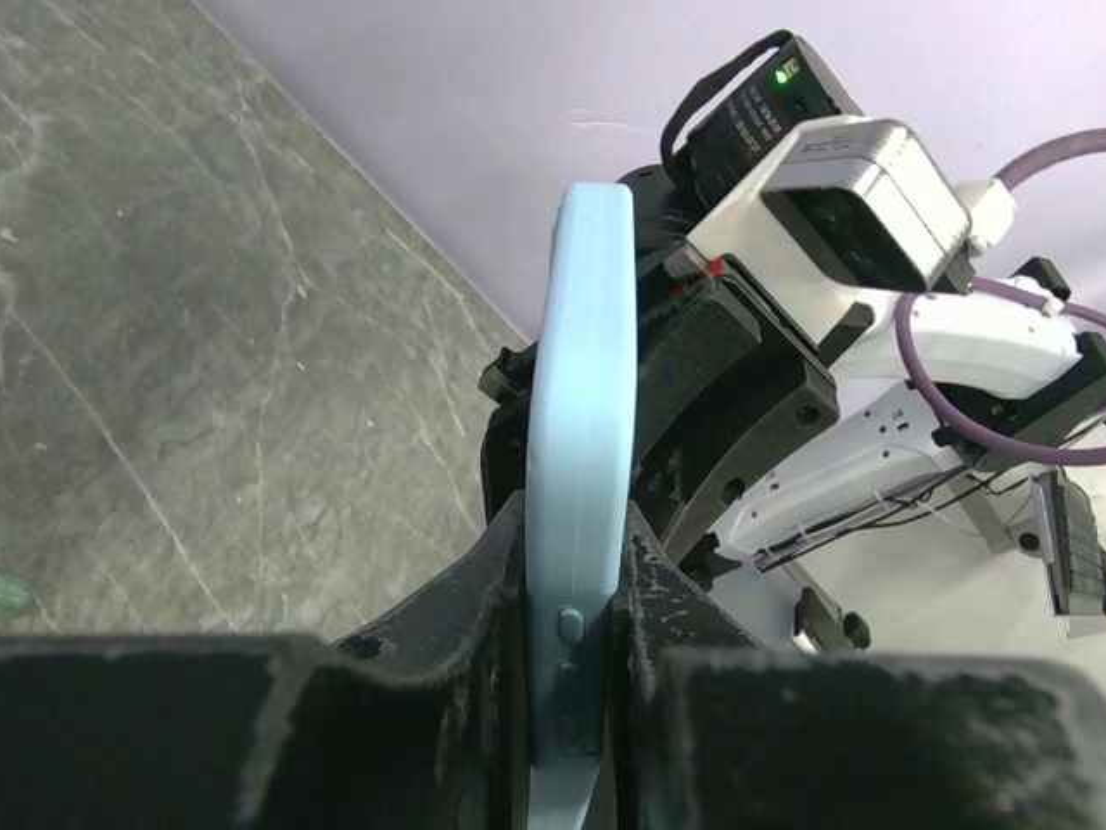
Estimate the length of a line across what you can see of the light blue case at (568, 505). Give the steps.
Real span: about 1.1 cm
Opposite edges: (527, 502), (625, 511)
Span in the image = sqrt((625 - 527)^2 + (511 - 502)^2) = 98 px
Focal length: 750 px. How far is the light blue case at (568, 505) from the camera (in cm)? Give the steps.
Distance from the camera = focal length * real span / span in the image = 750 * 1.1 / 98 = 8.4 cm
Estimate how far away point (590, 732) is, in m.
0.10
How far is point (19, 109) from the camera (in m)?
0.49
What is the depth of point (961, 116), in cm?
70.0
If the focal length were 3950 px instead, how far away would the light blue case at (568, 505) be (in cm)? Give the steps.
Distance from the camera = focal length * real span / span in the image = 3950 * 1.1 / 98 = 44.3 cm
